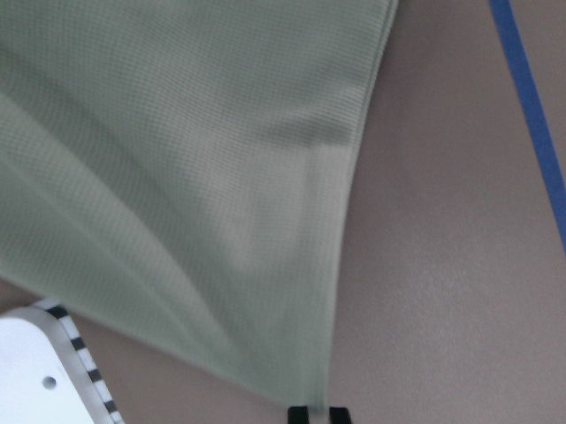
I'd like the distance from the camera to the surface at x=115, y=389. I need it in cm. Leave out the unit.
21.8
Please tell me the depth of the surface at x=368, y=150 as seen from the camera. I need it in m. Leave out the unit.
0.207
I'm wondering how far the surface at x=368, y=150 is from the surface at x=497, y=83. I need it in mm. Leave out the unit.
73
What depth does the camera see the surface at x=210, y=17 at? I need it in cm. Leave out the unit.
19.5
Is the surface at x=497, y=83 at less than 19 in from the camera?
Yes
